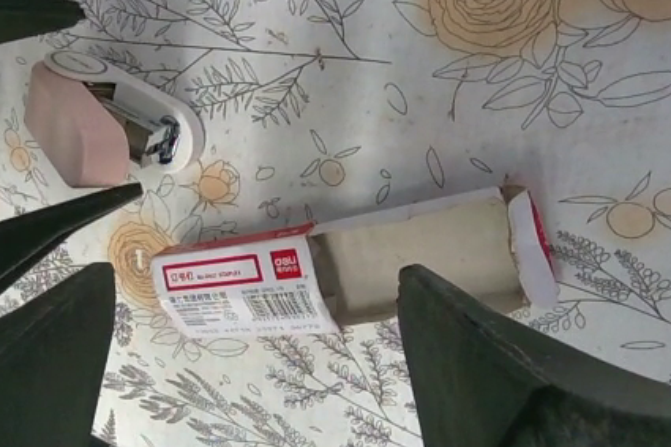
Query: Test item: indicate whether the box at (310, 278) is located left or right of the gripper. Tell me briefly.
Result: Hmm, right.
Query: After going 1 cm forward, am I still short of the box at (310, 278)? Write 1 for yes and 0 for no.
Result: 1
